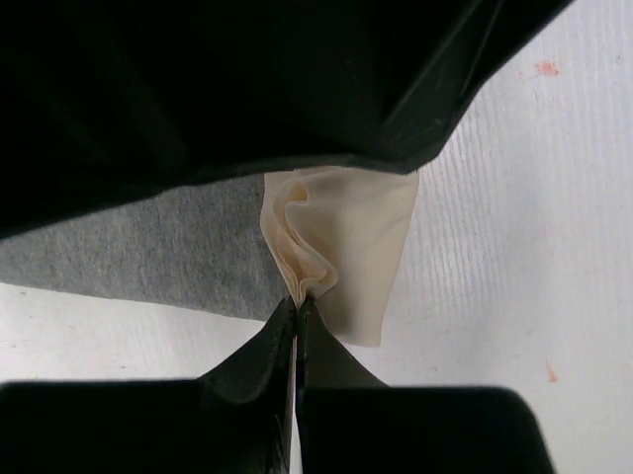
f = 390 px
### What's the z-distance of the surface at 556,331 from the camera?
About 168 mm

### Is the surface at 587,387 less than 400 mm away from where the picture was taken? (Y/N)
Y

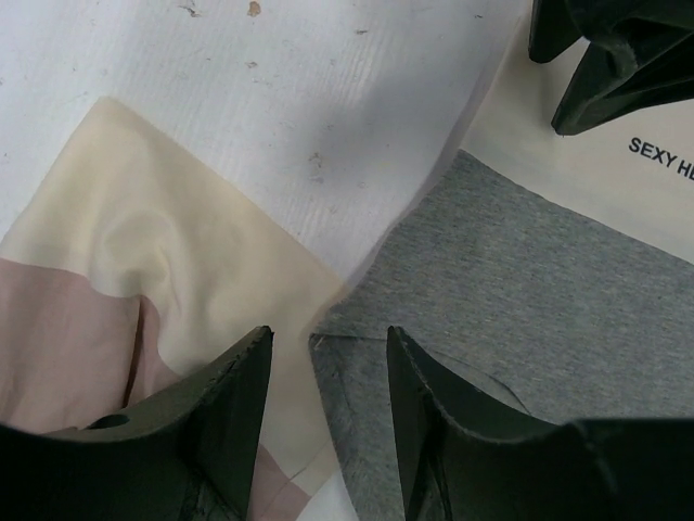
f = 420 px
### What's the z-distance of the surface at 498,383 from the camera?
About 189 mm

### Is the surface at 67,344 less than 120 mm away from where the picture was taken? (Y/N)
N

